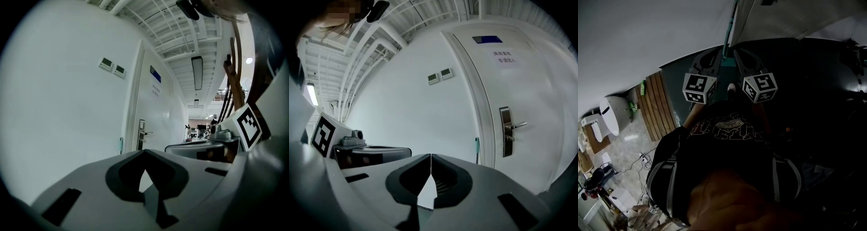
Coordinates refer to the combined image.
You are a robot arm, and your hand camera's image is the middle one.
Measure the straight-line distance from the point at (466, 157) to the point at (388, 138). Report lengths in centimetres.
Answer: Around 79.6cm.
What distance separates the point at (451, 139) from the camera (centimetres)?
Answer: Around 47.0cm.
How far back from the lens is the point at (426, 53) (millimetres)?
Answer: Around 572mm.
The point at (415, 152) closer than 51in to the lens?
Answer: Yes.
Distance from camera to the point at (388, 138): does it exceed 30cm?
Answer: Yes.
